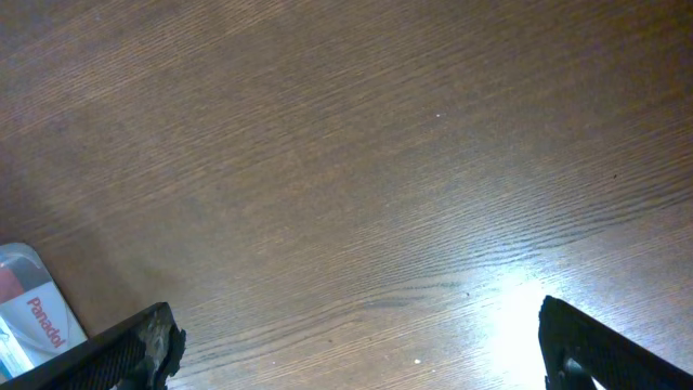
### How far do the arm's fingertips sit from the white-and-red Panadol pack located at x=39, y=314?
Measured from the fingertips, the white-and-red Panadol pack located at x=39, y=314 is 33.6 centimetres away.

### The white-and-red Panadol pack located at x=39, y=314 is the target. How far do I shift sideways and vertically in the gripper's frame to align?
The sideways and vertical offset from the gripper's axis to the white-and-red Panadol pack located at x=39, y=314 is 26.0 centimetres to the left and 14.6 centimetres down.

